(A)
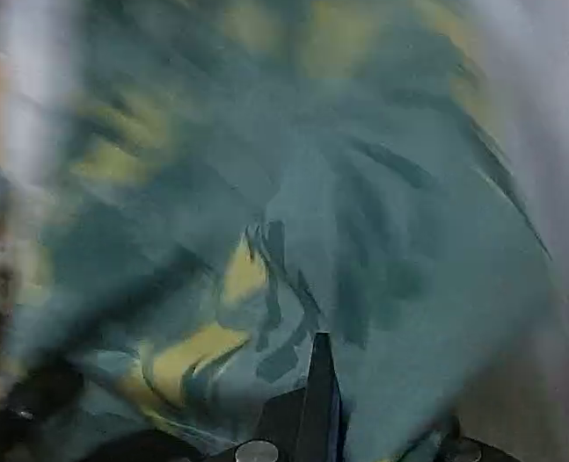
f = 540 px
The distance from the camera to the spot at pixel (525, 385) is 15.6 centimetres.
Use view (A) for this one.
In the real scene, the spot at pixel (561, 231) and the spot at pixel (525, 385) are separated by 5.2 centimetres, point to point.
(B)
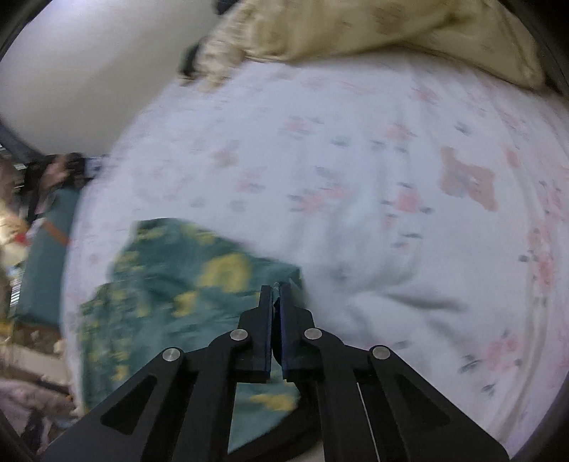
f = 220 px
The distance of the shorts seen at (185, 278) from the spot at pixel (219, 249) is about 5.1 centimetres.
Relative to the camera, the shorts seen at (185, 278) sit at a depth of 21.5 centimetres.
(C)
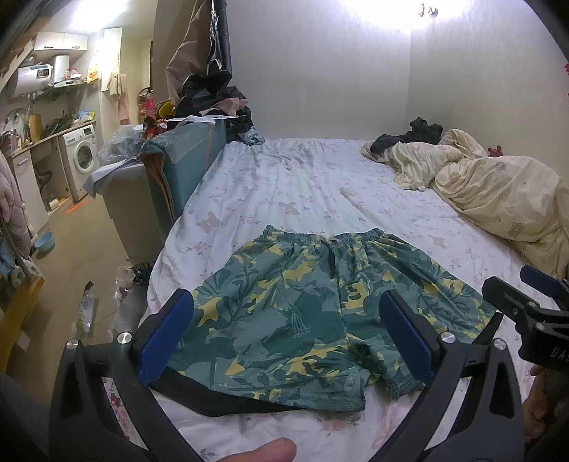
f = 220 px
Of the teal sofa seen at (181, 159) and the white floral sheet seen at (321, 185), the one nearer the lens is the teal sofa.
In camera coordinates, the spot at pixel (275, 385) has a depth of 21.0 centimetres.
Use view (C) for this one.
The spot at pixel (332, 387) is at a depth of 20.5 centimetres.
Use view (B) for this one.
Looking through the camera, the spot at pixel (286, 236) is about 19.3 centimetres away.
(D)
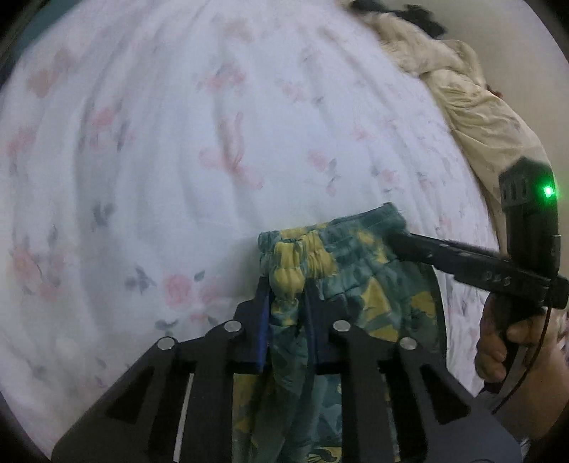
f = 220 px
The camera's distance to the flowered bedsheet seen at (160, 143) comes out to 12.4 centimetres.
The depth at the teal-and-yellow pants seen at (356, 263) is 14.4 centimetres.
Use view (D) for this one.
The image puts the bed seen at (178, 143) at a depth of 13.0 centimetres.
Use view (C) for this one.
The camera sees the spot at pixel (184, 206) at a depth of 52.6 centimetres.
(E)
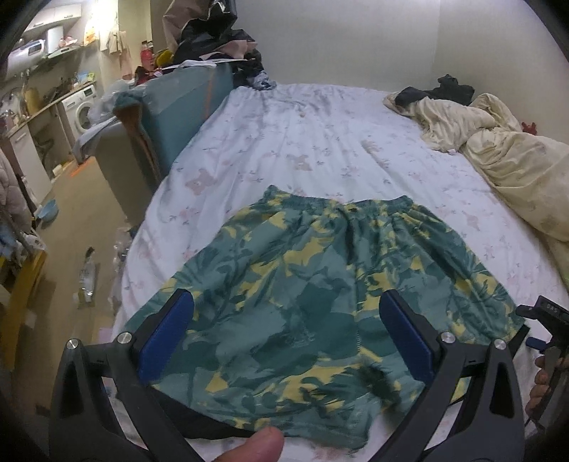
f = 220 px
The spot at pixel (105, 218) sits 99.8 centimetres from the camera.
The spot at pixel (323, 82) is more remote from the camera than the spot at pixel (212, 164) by 81.9 centimetres.
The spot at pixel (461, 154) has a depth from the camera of 60.7 centimetres.
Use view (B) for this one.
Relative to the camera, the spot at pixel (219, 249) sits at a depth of 21.1 centimetres.
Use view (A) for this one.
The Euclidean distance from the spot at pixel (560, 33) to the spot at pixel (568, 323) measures 9.2 centimetres.
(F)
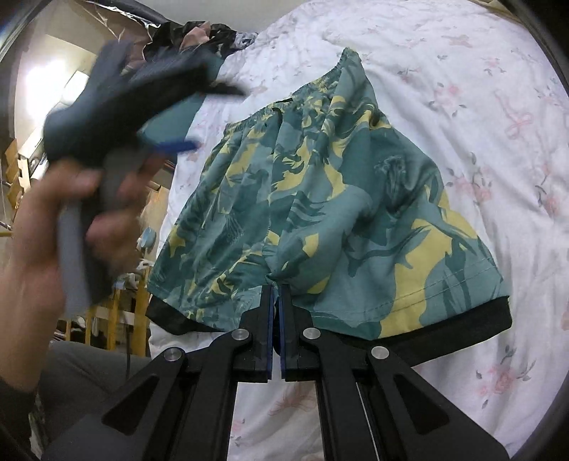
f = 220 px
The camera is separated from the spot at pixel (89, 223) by 9.6 centimetres.
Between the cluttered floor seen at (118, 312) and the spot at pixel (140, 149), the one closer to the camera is the spot at pixel (140, 149).
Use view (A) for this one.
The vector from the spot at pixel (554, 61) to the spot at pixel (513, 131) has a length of 2.7 centimetres.
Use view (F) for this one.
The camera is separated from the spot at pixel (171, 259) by 34.2 centimetres.
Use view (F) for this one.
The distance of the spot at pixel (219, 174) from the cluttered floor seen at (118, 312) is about 154.8 centimetres.
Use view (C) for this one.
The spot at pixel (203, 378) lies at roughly 21.7 centimetres from the camera.
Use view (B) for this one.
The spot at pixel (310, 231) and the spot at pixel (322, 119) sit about 15.2 centimetres from each other.
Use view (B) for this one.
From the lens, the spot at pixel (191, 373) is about 6.1 centimetres away.
